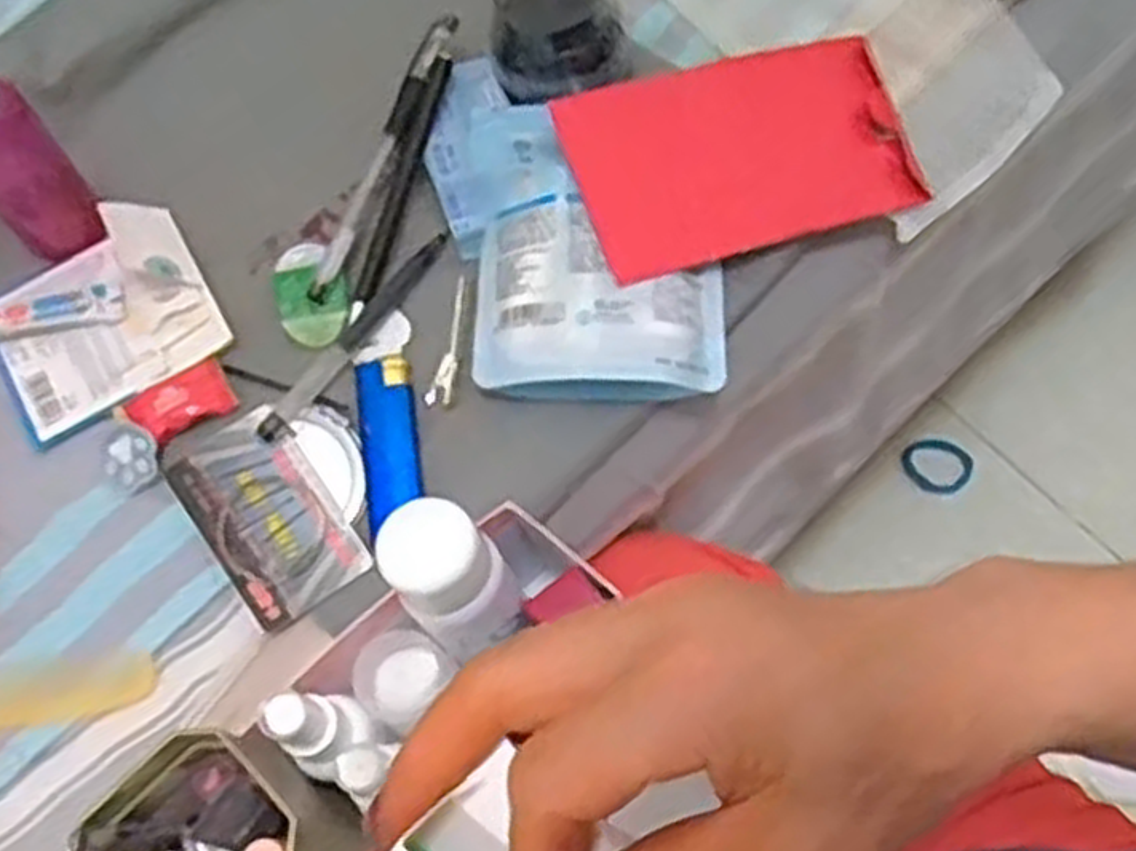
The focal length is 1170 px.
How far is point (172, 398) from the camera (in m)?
0.50
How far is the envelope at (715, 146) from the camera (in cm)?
51.3
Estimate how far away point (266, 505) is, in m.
0.48
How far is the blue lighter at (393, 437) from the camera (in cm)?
49.7
